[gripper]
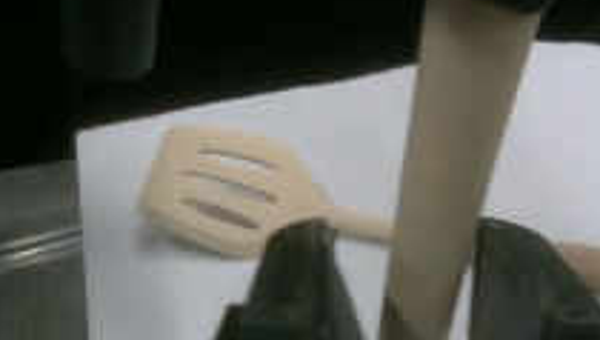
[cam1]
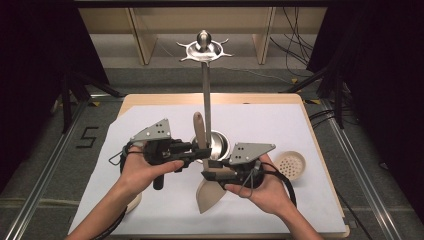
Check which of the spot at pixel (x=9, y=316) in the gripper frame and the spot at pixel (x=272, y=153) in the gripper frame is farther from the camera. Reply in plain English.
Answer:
Looks like the spot at pixel (x=9, y=316) in the gripper frame.
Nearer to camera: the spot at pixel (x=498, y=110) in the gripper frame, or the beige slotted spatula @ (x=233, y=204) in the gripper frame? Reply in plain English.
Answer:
the spot at pixel (x=498, y=110) in the gripper frame
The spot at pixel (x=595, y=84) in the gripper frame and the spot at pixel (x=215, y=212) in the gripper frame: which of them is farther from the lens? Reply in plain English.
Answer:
the spot at pixel (x=595, y=84) in the gripper frame
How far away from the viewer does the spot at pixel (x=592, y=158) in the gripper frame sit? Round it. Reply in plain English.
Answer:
I'd estimate 0.42 meters.
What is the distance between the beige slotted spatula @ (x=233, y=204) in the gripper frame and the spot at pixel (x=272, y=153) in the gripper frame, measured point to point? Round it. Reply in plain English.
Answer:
Around 0.05 meters.
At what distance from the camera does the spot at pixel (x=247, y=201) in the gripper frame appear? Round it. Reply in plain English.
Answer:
Roughly 0.39 meters from the viewpoint.
